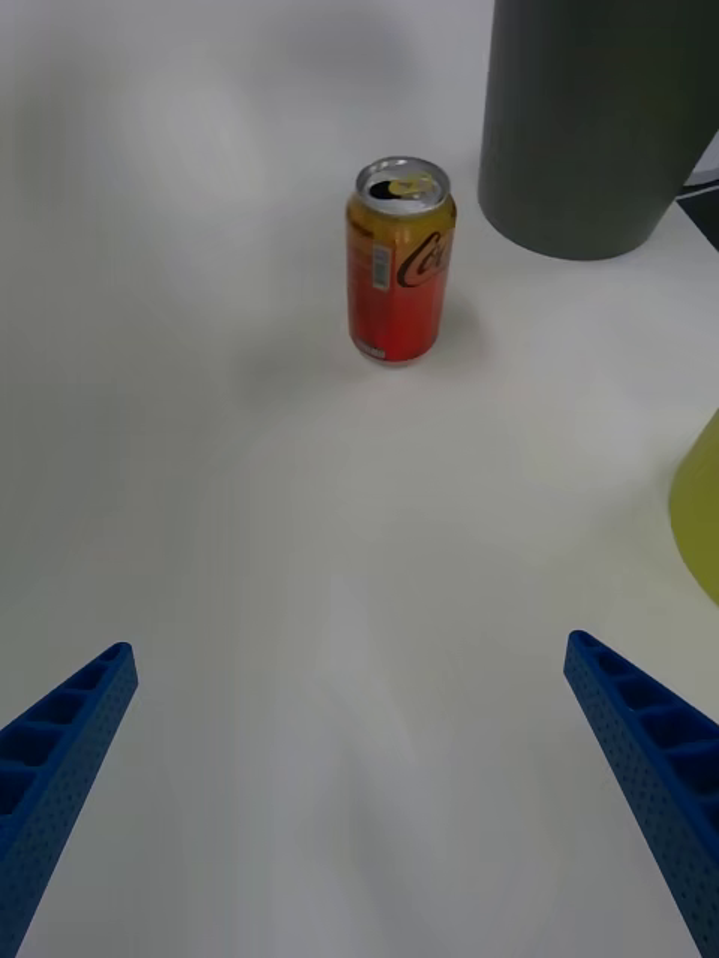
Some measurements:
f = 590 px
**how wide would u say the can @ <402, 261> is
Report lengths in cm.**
6.3

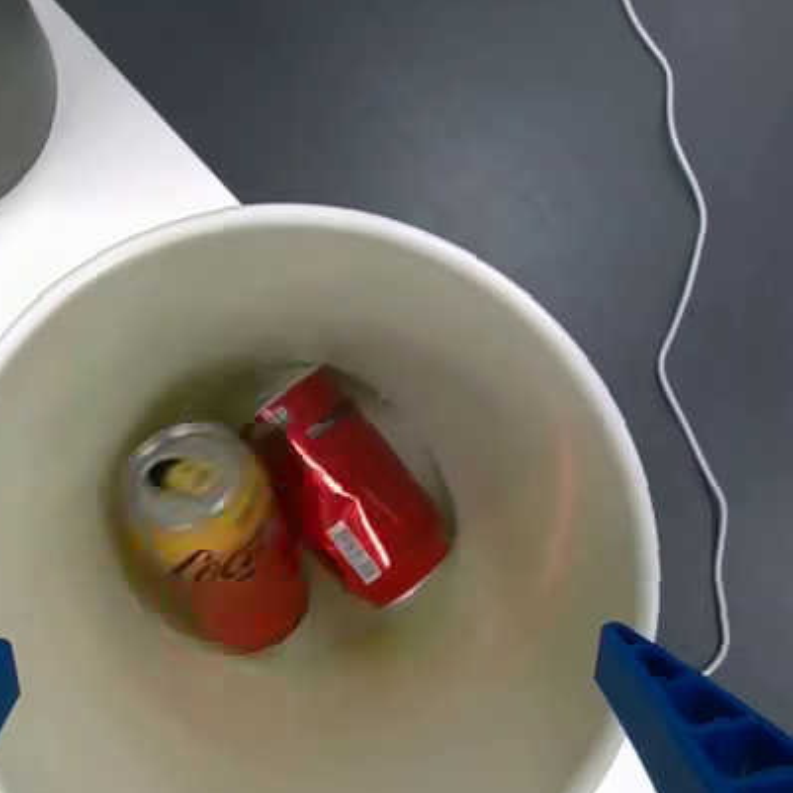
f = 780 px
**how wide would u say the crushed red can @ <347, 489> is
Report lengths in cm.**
6.1

